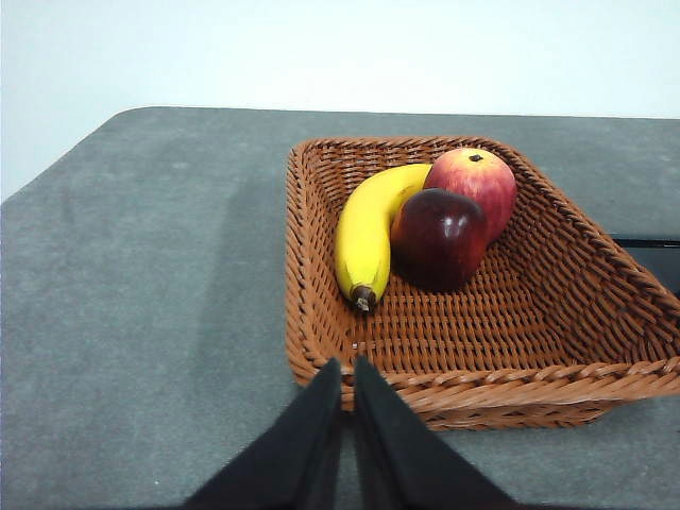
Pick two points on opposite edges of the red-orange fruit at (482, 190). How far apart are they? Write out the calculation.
Actual span ≈ 6.7 cm
Opposite edges: (443, 155), (510, 216)
Span in pixels = √((510 - 443)² + (216 - 155)²) = 91 px
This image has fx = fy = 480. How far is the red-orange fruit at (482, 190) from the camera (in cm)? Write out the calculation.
Depth = focal length × actual span / span in pixels = 480 × 6.7 / 91 = 35.3 cm
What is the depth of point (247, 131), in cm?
62.5
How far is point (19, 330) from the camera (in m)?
0.297
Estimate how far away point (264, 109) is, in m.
0.704
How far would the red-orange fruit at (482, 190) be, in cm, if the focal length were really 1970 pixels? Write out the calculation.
Depth = focal length × actual span / span in pixels = 1970 × 6.7 / 91 = 145.0 cm
